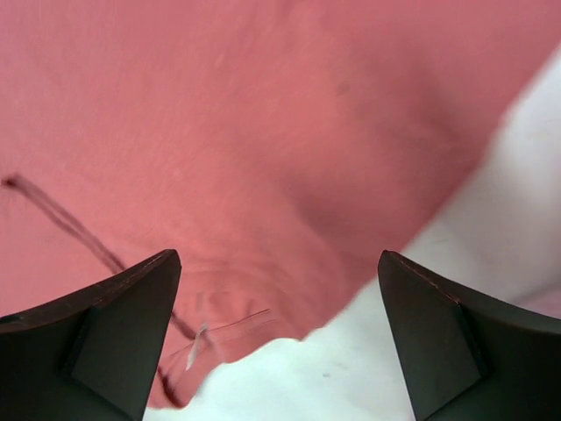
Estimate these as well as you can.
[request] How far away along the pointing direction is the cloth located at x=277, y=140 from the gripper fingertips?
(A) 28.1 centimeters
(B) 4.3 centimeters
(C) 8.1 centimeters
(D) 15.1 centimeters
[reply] C
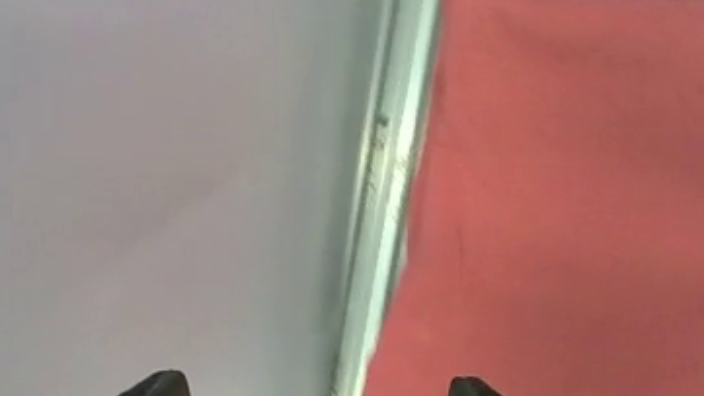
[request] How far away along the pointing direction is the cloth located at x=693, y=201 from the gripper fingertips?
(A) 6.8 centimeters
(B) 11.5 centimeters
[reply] B
